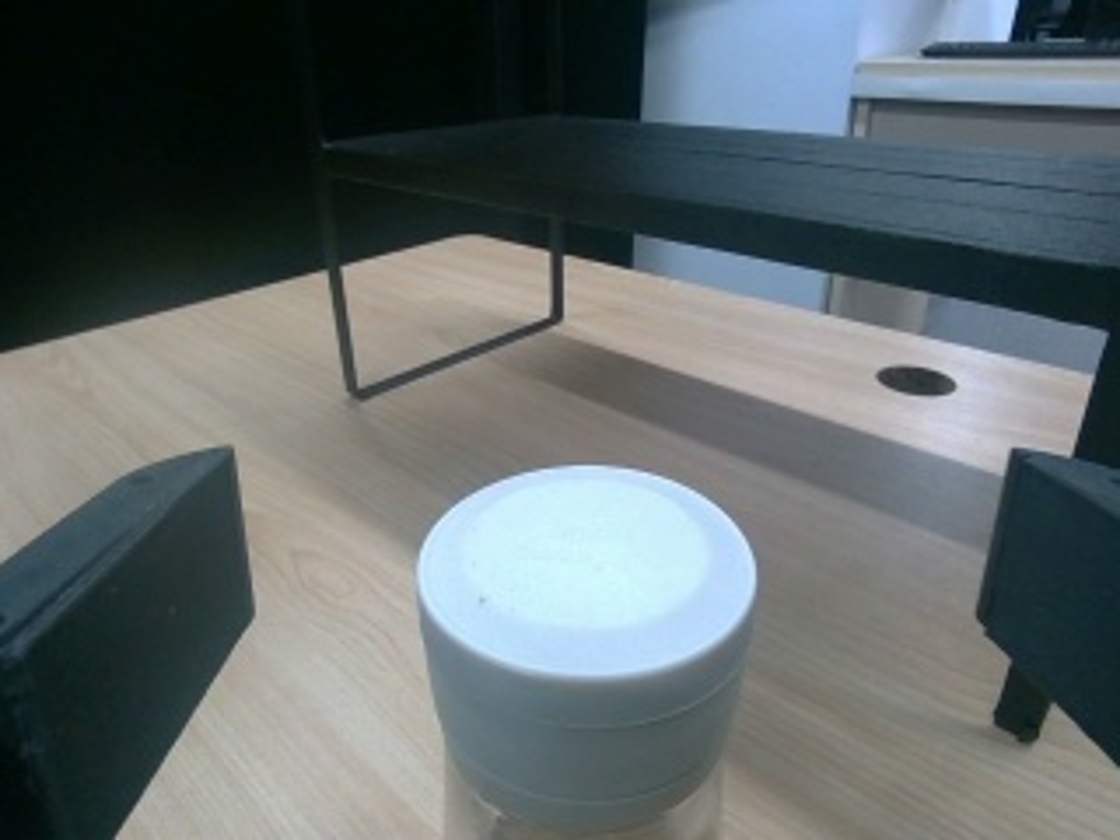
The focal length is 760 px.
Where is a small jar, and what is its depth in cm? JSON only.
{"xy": [586, 568], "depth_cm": 12.3}
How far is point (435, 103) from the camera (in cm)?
173.1
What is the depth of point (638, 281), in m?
0.797
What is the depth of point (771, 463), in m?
0.462
